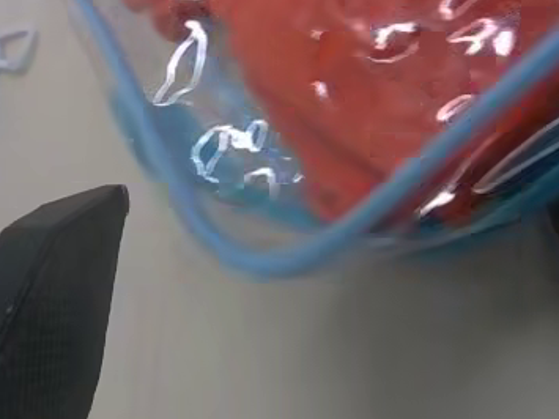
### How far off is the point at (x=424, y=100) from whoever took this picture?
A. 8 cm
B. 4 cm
A. 8 cm

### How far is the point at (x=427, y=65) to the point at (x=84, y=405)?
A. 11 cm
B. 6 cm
B. 6 cm

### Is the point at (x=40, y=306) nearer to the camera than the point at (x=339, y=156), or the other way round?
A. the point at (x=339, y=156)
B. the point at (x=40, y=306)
B. the point at (x=40, y=306)

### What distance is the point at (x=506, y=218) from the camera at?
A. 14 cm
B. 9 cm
B. 9 cm

